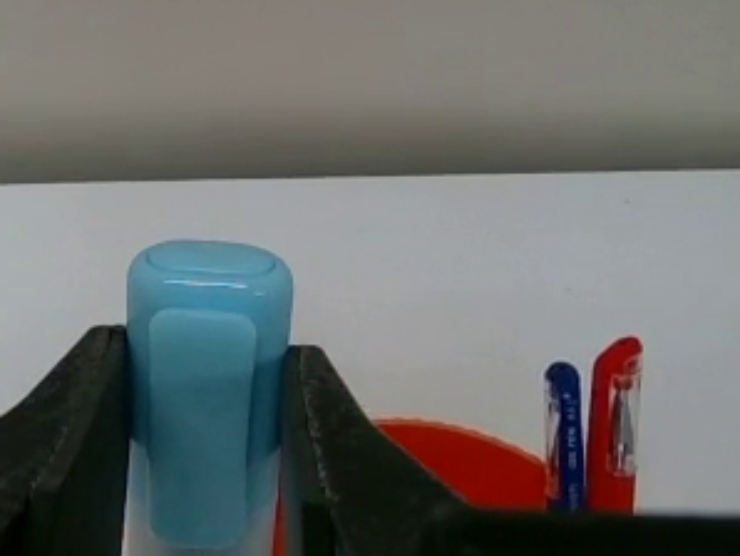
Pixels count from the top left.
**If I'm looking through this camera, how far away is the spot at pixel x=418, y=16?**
37.2 centimeters

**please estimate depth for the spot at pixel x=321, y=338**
39.2 centimeters

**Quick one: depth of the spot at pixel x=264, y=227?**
41.4 centimeters

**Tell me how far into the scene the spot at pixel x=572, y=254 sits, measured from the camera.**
44.5 centimeters

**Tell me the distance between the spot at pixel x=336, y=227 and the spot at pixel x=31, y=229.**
12.9 centimeters

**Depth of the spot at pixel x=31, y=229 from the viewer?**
38.5 centimeters

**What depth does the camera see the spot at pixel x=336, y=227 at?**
42.3 centimeters

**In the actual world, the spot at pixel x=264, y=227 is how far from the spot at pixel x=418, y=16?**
10.8 centimeters

